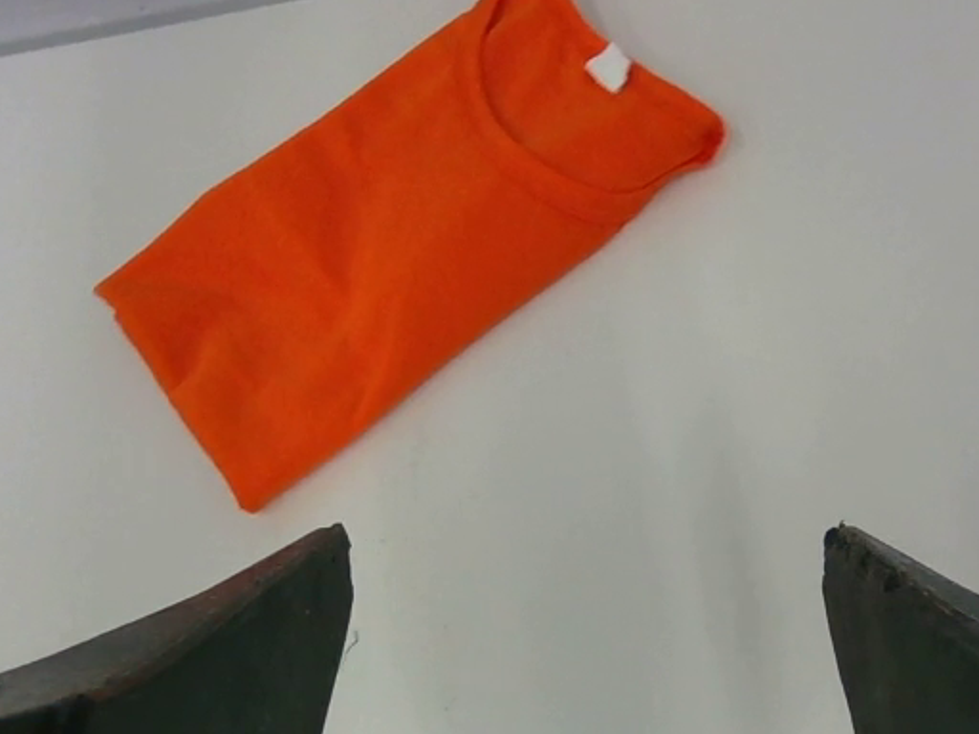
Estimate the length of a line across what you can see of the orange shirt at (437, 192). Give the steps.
True span ~ 25.8 cm
Edges: (171, 401), (590, 73)
Apparent span = sqrt((590 - 171)**2 + (401 - 73)**2) = 532 px
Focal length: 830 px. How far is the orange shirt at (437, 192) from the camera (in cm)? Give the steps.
Depth = focal length * true span / apparent span = 830 * 25.8 / 532 = 40.3 cm
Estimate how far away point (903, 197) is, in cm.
39.7
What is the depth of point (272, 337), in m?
0.391
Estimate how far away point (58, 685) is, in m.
0.078
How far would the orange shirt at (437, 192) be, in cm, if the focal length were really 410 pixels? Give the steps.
Depth = focal length * true span / apparent span = 410 * 25.8 / 532 = 19.9 cm
